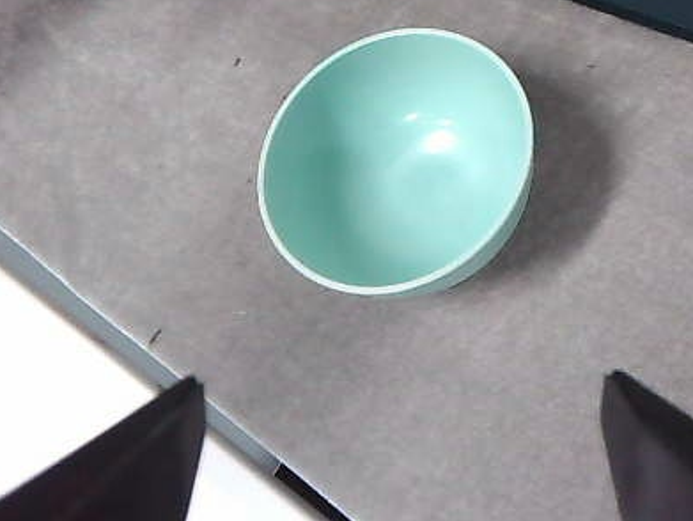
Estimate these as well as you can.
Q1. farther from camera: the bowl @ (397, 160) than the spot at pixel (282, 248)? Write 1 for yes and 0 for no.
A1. 1

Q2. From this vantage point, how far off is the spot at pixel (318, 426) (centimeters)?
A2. 35.9 cm.

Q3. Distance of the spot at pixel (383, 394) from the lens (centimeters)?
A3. 35.1 cm.

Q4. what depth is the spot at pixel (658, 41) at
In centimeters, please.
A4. 34.9 cm.

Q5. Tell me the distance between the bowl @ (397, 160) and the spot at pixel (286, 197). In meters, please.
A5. 0.061 m.

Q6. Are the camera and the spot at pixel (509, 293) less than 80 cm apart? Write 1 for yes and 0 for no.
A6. 1

